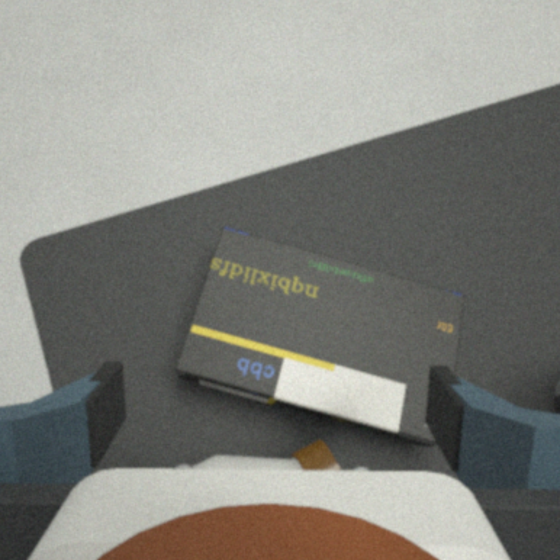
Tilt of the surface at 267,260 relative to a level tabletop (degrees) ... 0
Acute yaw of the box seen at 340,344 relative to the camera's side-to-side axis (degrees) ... 15
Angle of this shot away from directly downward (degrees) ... 20
